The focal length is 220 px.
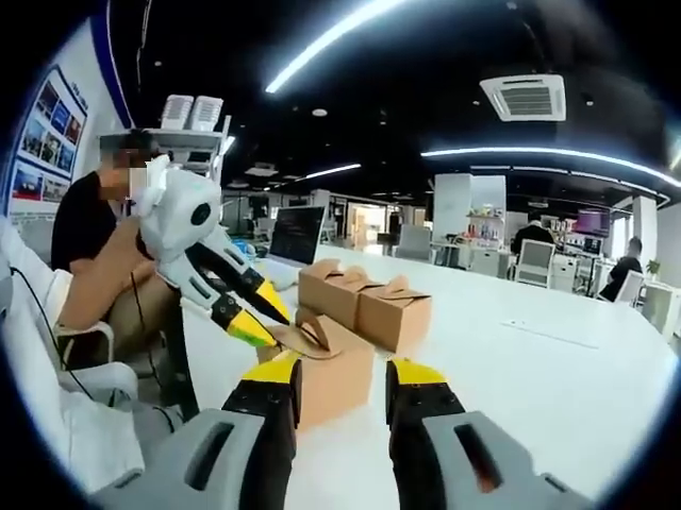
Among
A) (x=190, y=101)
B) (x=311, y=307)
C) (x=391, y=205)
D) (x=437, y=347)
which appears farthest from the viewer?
(x=391, y=205)

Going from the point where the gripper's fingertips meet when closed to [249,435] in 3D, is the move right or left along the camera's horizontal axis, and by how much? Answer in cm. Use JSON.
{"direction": "left", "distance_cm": 3.8}

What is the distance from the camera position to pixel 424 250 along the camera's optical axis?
2965mm

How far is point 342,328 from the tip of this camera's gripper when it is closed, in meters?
0.11

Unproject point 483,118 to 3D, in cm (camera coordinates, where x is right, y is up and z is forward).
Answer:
(196.5, 193.6, 224.7)

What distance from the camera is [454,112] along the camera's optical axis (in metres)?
2.34

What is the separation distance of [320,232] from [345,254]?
611mm

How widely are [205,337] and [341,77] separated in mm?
2802

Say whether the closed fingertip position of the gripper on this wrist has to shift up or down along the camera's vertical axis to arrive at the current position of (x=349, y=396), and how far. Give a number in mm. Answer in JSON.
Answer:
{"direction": "down", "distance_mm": 96}

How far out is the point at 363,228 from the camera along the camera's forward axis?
5.40 m

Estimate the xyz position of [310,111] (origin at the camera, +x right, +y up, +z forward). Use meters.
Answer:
(-0.510, 2.212, 2.872)

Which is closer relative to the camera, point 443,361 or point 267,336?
point 267,336

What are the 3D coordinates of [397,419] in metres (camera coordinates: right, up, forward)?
(0.020, -0.062, 0.066)

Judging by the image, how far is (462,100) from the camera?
2.01 metres

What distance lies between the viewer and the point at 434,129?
2995 millimetres

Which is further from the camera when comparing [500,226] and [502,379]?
[500,226]

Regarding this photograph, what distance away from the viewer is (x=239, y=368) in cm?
26.4

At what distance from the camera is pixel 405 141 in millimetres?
3689

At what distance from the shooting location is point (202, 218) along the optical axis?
0.543ft

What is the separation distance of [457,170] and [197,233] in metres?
5.88

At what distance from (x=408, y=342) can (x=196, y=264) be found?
336mm

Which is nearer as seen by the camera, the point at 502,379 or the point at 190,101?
the point at 502,379

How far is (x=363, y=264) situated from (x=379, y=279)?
307mm

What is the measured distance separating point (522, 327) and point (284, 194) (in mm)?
5859

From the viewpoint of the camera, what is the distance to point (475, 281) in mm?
848

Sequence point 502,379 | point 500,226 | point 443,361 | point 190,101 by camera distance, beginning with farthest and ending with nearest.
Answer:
point 500,226 > point 190,101 > point 443,361 > point 502,379

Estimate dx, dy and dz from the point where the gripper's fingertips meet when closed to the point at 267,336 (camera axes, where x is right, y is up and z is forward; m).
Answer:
(-0.083, -0.020, 0.065)
